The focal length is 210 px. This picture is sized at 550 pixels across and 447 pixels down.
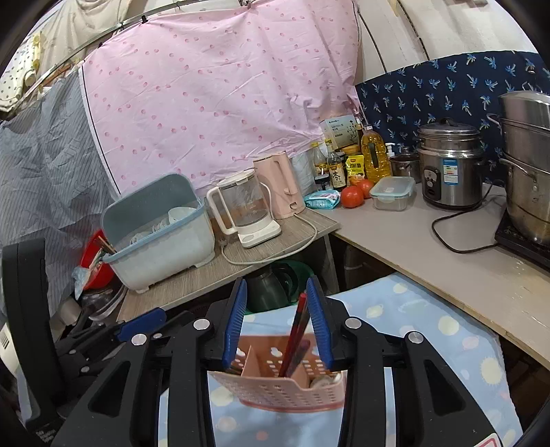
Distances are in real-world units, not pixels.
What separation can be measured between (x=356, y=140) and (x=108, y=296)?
54.17 inches

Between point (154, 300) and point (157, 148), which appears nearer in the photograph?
point (154, 300)

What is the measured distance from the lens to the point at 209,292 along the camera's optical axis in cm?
60.7

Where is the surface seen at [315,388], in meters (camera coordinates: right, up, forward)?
(0.046, -0.186, 0.200)

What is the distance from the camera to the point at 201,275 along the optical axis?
62.3cm

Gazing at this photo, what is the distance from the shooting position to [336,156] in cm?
91.1

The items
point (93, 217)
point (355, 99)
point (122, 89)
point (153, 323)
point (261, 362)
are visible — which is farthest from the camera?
point (355, 99)

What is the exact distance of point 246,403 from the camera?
0.908 ft

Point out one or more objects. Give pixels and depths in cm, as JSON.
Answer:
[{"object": "holder", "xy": [275, 381], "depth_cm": 19.4}]

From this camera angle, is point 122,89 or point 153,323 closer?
point 153,323

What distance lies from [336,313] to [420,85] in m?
0.992

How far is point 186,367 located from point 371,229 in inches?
24.95

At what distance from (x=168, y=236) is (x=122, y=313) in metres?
0.328

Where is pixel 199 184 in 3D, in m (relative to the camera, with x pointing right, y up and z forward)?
(-0.318, 0.193, 0.829)

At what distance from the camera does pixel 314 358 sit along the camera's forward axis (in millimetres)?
259

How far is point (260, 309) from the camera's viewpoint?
820mm

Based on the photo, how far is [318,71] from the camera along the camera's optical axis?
816 mm

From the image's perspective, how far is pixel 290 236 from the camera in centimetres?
67.0
